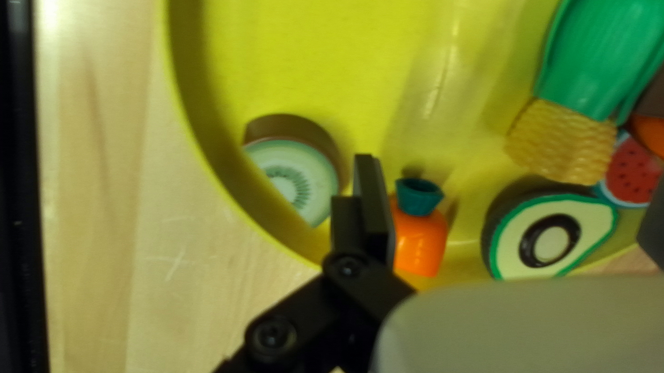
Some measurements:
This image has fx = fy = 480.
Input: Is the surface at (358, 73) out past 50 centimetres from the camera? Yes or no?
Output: no
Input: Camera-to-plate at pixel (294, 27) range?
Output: ~18.0 centimetres
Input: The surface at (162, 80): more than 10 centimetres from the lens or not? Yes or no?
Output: yes
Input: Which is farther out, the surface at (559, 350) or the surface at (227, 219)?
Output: the surface at (227, 219)
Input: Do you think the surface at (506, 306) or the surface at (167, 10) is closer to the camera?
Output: the surface at (506, 306)
